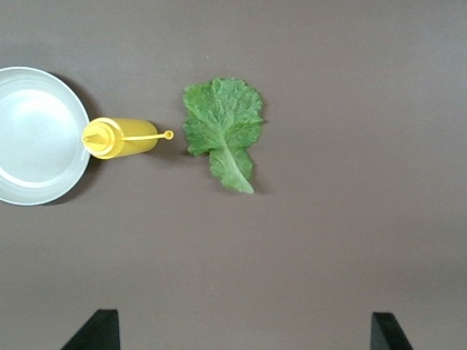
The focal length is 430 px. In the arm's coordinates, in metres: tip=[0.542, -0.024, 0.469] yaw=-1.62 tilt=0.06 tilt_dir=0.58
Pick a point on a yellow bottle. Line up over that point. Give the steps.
Yellow bottle: pixel (108, 137)
Spot straight below the gripper: (277, 184)
Gap right in the picture: about -0.184 m
Gap up in the picture: about 0.072 m
Picture right, in the arm's axes = (cos(yaw), sin(yaw)) = (cos(-1.62), sin(-1.62)) = (-0.049, -0.999)
Picture up, in the arm's axes = (-sin(yaw), cos(yaw)) = (0.999, -0.049)
Move = gap right * picture right + gap up * picture up = -0.184 * (-0.049, -0.999) + 0.072 * (0.999, -0.049) = (0.081, 0.180) m
New position = tip + move = (0.542, -0.024) + (0.081, 0.180) = (0.623, 0.156) m
Distance to move = sqrt(0.081^2 + 0.180^2) = 0.197 m
Already lined up (within 0.02 m)? 0.197 >= 0.02, so no
